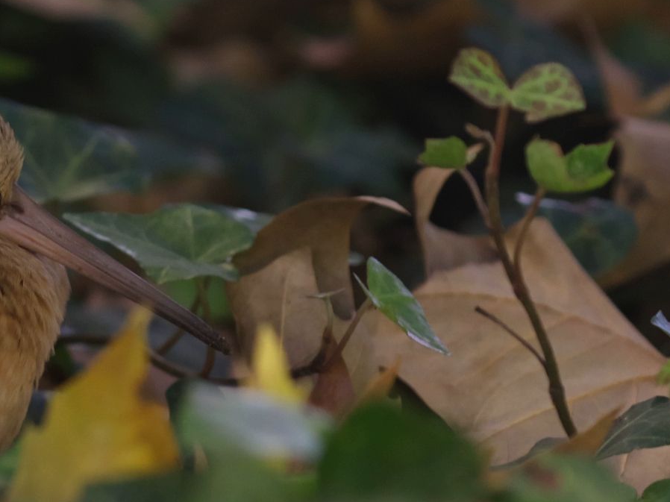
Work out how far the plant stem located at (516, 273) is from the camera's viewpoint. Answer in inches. Around 20.0 inches
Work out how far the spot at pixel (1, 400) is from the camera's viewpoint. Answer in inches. Around 20.1 inches
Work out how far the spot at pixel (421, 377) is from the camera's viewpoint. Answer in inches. Around 20.9 inches
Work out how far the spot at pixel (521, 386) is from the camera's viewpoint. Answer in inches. Around 21.0 inches
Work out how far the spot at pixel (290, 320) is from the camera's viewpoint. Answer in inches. Around 20.7 inches
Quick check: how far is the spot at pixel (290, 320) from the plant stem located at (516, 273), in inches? Around 2.4 inches
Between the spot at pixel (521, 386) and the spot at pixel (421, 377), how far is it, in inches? Around 1.1 inches
